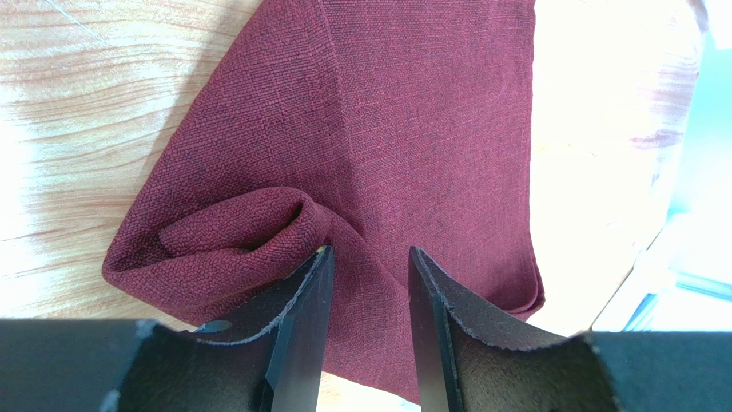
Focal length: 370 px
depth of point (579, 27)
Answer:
I'd estimate 27.5 cm.
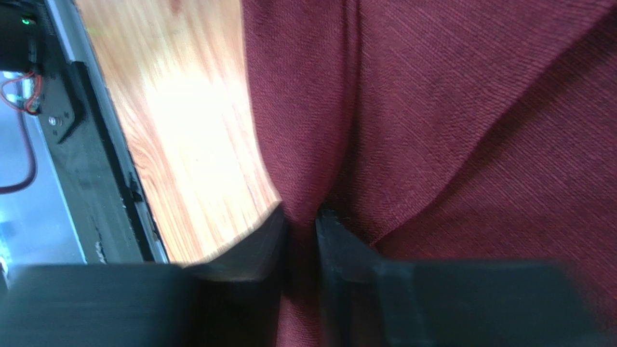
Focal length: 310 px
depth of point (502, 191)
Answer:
I'd estimate 11.3 cm.
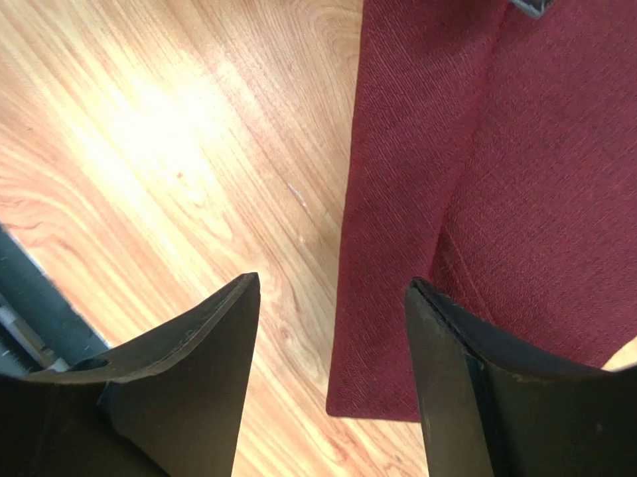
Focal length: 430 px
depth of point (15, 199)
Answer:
I'd estimate 19.5 cm.
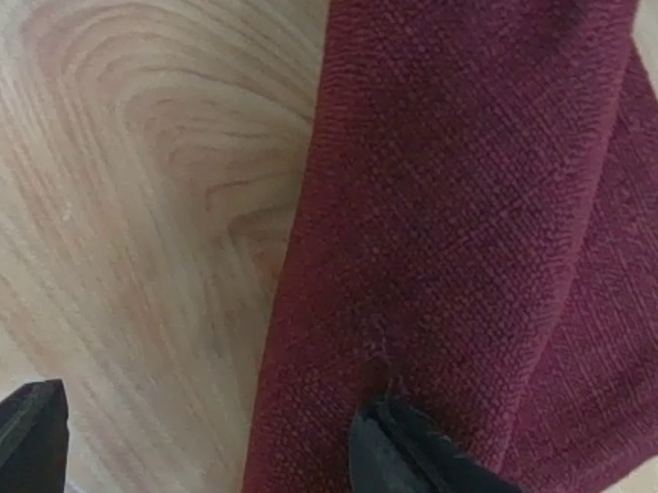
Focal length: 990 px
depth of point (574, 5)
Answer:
I'd estimate 14.8 cm.
